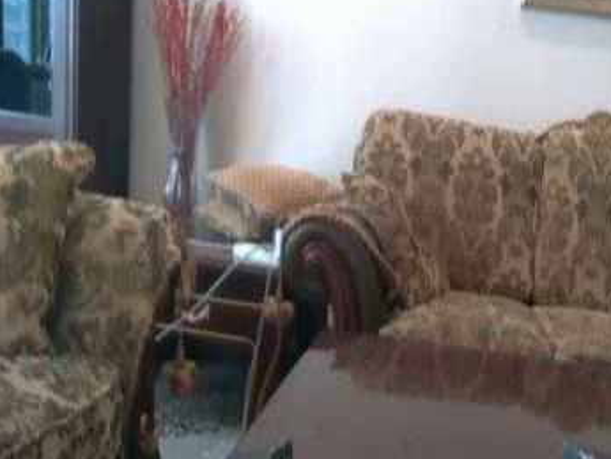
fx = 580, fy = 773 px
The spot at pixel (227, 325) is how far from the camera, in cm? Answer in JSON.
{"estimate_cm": 201.1}
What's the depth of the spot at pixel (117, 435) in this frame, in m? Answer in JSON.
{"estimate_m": 1.233}
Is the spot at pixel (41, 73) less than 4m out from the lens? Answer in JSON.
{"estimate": true}
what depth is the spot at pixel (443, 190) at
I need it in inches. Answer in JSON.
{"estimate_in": 89.2}
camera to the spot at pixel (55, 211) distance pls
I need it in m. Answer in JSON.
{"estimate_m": 1.324}
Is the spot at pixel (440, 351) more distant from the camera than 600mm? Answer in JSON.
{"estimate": true}
